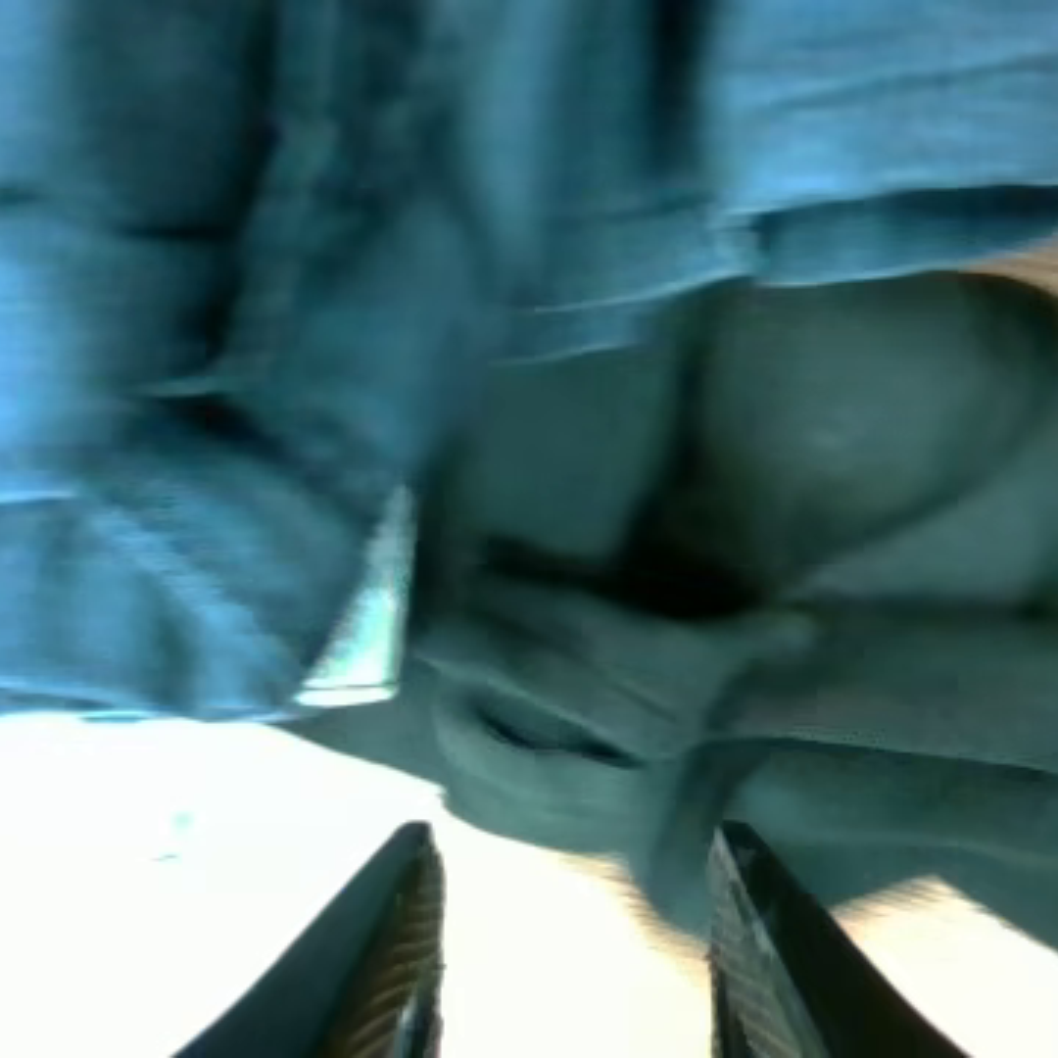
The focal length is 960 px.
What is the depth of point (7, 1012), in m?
0.257
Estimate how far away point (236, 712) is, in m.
0.096
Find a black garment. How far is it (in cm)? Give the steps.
Pixel: (930, 589)
Endpoints: (911, 874), (1045, 296)
Span in pixels = √((1045 − 911)² + (874 − 296)²) = 593 px
Actual span ≈ 11.5 cm
Depth = focal length × actual span / span in pixels = 960 × 11.5 / 593 = 18.6 cm
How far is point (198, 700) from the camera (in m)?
0.097
